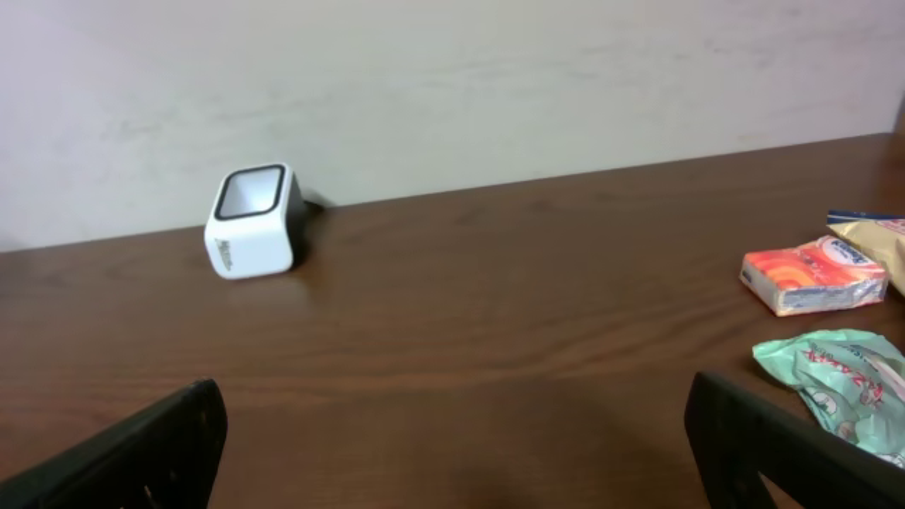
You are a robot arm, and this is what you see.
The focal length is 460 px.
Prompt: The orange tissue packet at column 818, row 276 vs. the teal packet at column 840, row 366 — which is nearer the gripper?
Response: Nearer: the teal packet

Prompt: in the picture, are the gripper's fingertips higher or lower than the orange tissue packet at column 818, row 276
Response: Lower

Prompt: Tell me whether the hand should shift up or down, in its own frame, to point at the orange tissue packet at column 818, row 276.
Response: Down

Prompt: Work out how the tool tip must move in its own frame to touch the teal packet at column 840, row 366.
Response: 22.0 cm right, then 9.4 cm down, then 13.6 cm forward

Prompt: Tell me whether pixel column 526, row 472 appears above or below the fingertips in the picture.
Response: Below

